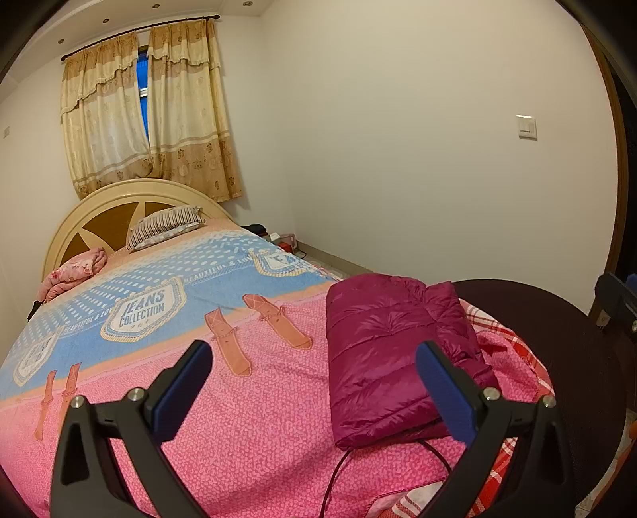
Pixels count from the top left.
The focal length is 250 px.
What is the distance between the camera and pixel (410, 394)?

around 226 millimetres

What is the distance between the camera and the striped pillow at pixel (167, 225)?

around 1485 millimetres

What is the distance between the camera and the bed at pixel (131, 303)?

around 700 millimetres

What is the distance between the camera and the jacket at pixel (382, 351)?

around 301 millimetres

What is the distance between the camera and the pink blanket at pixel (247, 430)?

around 267 millimetres

